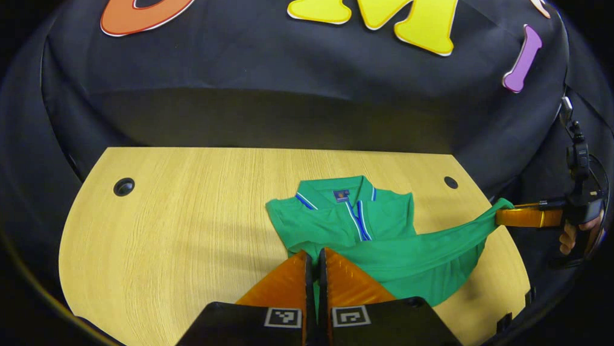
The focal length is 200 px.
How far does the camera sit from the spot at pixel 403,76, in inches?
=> 10.1 inches
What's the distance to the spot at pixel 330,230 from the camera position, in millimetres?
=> 257 millimetres
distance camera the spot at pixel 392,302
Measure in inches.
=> 2.4 inches
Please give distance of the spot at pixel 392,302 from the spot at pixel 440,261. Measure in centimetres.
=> 17.9 centimetres
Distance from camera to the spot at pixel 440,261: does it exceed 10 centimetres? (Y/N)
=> Y
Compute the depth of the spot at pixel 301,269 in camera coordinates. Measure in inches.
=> 4.3 inches
